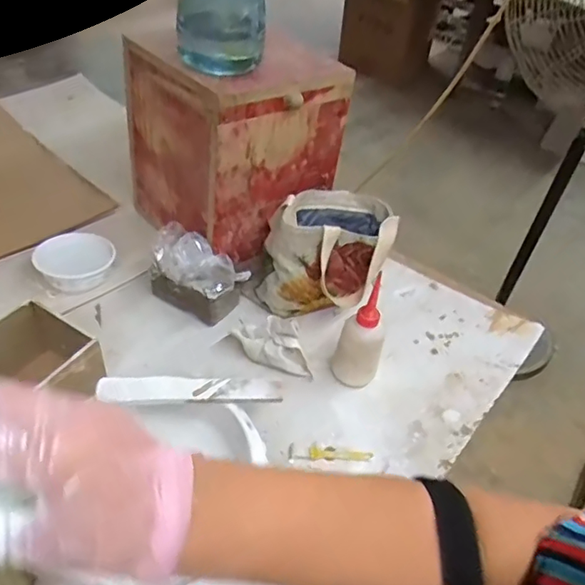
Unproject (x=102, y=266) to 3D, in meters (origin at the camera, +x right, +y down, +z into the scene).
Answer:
(-0.290, -0.040, 0.828)

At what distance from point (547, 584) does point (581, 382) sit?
5.097 feet

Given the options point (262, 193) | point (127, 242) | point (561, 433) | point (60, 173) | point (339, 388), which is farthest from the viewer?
point (561, 433)

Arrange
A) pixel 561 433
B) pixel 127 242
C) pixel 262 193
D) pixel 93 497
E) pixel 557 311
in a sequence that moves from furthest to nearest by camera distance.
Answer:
1. pixel 557 311
2. pixel 561 433
3. pixel 127 242
4. pixel 262 193
5. pixel 93 497

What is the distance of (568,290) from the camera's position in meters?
1.694

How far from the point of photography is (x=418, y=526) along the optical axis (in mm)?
276

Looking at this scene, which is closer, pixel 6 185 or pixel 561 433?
pixel 6 185

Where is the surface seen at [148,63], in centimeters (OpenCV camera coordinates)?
(-20.6, -32.9, 78.0)

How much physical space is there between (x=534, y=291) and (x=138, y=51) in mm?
1432

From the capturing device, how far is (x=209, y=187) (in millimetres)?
770

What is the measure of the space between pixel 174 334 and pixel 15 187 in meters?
0.475

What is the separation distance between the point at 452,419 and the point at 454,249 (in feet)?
4.565

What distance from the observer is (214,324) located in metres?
0.808

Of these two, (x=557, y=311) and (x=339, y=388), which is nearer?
(x=339, y=388)

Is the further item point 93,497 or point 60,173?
point 60,173

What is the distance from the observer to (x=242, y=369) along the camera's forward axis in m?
0.742

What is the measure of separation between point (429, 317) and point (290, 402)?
0.303 m

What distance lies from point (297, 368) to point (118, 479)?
0.518 meters

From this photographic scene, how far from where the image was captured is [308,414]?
0.708 m

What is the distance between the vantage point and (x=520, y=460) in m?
1.545

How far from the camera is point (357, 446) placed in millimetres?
686

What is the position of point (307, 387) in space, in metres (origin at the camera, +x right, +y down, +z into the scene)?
(0.021, 0.129, 0.742)

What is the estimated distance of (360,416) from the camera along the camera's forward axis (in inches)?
28.25
